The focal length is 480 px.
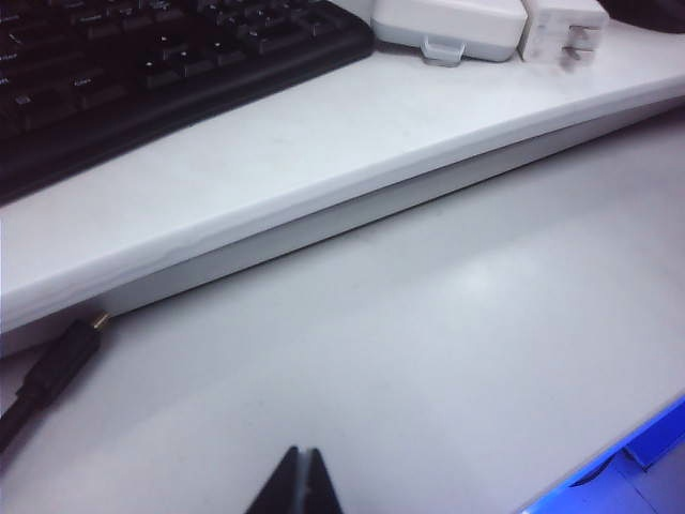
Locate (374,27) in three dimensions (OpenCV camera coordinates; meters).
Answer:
(0.013, -0.135, 0.285)

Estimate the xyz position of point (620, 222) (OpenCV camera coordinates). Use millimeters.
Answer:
(148, -20, 269)

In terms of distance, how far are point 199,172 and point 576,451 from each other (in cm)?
18.4

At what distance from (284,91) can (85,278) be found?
0.14 meters

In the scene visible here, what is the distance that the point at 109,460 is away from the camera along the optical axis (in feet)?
0.56

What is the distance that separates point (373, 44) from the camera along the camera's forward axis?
0.936 ft

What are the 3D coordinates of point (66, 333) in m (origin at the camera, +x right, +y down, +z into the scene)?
(-0.109, 0.029, 0.186)

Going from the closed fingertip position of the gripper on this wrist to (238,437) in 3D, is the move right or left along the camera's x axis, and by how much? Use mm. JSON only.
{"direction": "left", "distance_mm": 33}

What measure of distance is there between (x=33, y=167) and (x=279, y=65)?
125mm

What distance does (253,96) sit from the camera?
244mm

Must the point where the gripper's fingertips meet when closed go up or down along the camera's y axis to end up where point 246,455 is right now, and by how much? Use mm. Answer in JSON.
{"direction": "down", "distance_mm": 33}

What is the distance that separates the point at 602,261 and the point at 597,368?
0.216ft

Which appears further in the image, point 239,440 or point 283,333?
point 283,333

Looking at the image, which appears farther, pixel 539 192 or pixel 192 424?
pixel 539 192

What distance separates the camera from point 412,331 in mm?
215

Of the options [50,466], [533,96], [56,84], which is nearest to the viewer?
[50,466]

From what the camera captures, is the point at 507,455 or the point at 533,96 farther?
the point at 533,96

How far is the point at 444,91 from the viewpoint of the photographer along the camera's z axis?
0.26 meters

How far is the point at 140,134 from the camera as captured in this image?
8.38 inches

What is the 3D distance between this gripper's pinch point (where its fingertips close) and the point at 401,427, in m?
0.10

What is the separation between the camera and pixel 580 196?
283 mm

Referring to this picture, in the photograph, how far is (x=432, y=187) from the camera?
25.3cm

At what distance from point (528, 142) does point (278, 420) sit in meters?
0.19

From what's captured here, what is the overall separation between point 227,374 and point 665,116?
347mm

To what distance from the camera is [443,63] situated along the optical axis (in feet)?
0.93

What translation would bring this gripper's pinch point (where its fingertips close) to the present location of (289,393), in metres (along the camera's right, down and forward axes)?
(-0.015, 0.016, 0.097)

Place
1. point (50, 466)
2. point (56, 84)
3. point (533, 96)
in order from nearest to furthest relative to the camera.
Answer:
point (50, 466), point (56, 84), point (533, 96)
